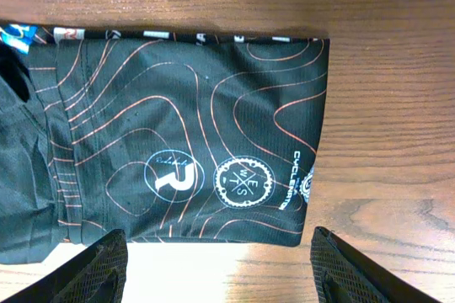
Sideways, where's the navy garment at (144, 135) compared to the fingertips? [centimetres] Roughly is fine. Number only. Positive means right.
-5
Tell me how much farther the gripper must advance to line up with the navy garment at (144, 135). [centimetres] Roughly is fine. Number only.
11
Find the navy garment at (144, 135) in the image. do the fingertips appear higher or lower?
lower
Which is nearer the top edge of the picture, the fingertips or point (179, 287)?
the fingertips
